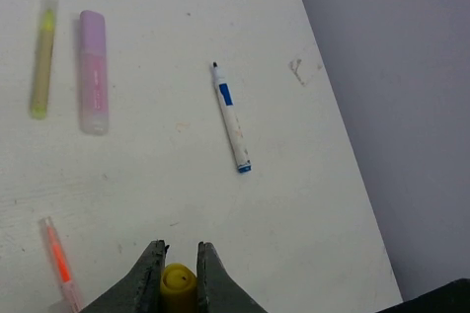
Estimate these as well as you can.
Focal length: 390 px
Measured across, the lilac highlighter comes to 2.6 cm.
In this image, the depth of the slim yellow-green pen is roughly 33.0 cm.
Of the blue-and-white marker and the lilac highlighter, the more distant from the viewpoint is the blue-and-white marker.
